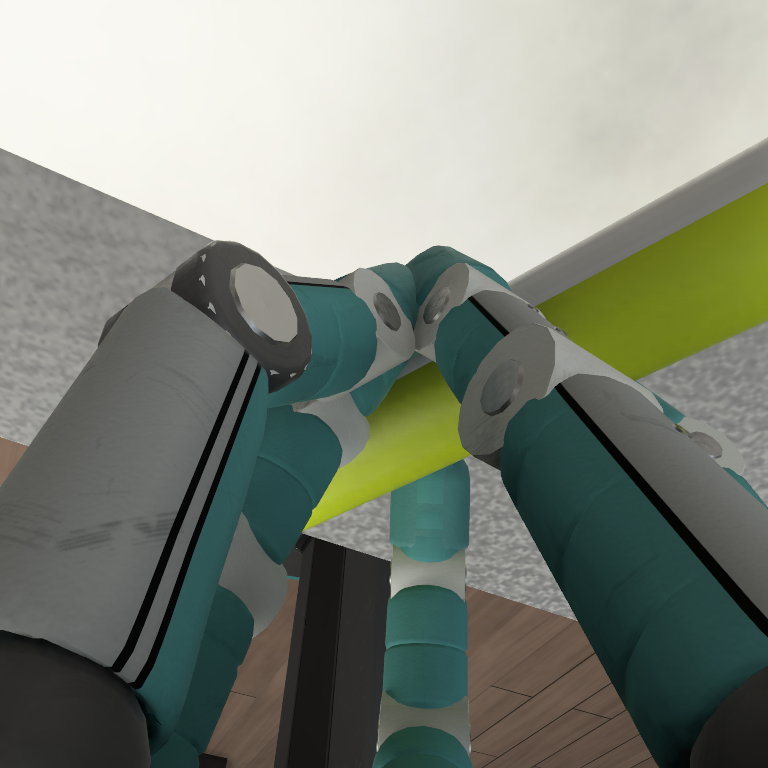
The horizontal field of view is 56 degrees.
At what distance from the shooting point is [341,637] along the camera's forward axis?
0.877m

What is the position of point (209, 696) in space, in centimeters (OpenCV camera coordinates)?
(-2.3, 4.2, 9.6)

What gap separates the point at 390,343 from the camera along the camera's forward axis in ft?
0.355

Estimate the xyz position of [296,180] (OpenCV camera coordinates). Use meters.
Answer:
(-0.031, -0.073, 0.258)

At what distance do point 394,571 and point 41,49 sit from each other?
20.0 cm

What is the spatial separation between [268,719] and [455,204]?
2292mm

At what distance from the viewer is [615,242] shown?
124mm

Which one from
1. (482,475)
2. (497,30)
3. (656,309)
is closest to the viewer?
(656,309)

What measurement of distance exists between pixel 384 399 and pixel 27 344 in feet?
0.769

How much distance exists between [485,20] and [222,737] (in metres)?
2.516

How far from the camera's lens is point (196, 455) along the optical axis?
0.061 meters

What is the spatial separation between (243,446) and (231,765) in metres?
2.790

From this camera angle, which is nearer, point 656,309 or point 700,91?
point 656,309

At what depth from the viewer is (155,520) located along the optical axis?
0.177 feet

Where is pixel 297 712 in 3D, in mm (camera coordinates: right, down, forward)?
(-111, 421, 925)

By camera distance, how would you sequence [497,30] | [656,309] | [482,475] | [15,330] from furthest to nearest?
[482,475] > [15,330] > [497,30] > [656,309]

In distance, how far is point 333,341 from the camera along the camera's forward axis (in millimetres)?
94

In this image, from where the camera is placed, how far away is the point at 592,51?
8.92 inches

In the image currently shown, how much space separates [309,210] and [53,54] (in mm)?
95

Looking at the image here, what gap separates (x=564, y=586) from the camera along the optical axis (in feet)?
0.210

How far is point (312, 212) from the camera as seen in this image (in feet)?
0.874

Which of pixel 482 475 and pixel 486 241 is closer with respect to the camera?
pixel 486 241

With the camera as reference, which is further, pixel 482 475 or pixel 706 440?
pixel 482 475
